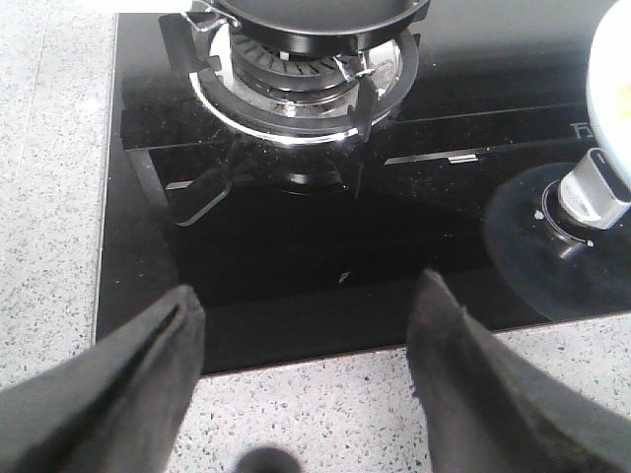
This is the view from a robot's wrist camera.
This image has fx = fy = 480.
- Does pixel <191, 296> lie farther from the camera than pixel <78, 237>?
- No
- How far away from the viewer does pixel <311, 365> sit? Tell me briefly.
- Depth: 0.273 m.
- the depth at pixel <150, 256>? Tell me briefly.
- About 0.303 m.
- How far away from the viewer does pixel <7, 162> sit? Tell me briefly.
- It's 0.343 m away.
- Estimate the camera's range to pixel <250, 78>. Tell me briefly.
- Estimated at 0.361 m.
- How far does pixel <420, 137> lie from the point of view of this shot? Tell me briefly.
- Pixel <420, 137> sits about 0.362 m away.
